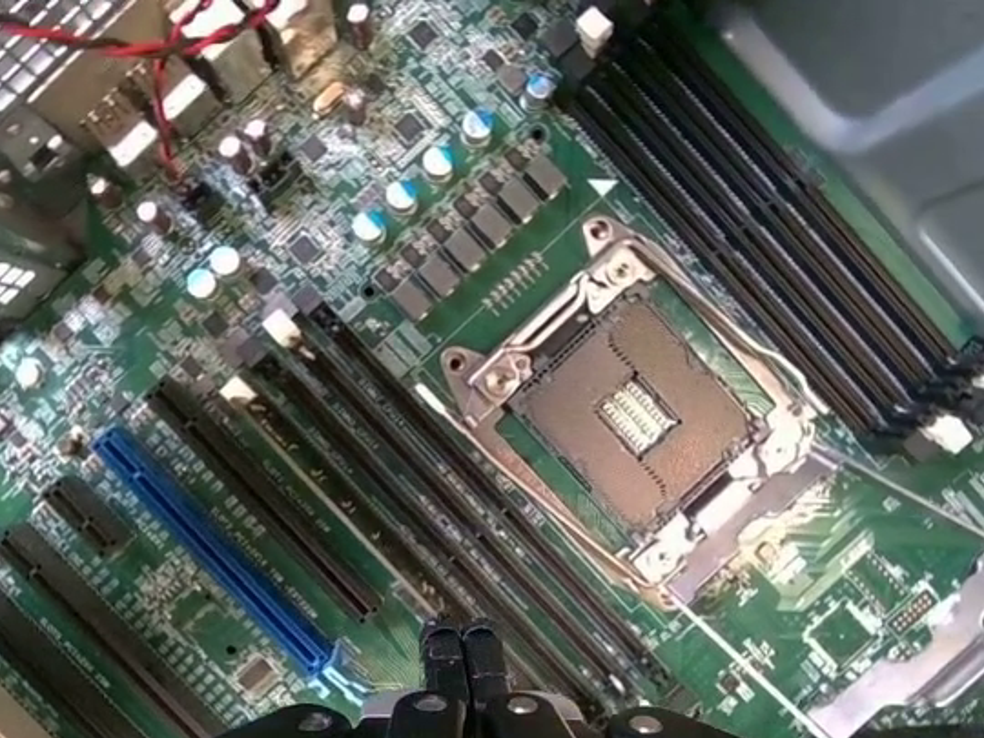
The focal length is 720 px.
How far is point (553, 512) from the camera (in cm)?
19.8
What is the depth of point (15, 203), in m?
0.187
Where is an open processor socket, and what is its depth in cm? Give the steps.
Location: (645, 410)
Edges: (534, 313), (756, 519)
Size in the image = sqrt((756 - 534)^2 + (519 - 313)^2) = 303 px
True size: about 8.5 cm
Depth = focal length * true size / size in the image = 720 * 8.5 / 303 = 20.2 cm
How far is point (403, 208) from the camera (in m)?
0.199
